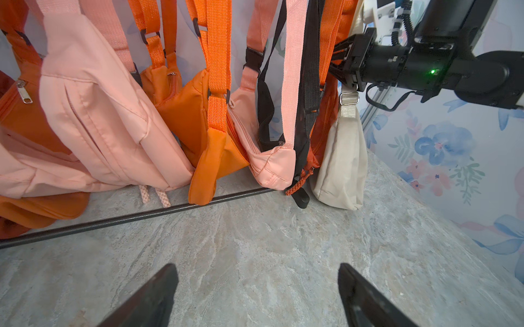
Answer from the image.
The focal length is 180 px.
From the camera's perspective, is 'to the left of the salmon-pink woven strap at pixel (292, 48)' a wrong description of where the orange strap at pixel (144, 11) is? no
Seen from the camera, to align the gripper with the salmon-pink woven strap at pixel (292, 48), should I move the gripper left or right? right
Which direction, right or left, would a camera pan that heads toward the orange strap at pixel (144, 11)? left
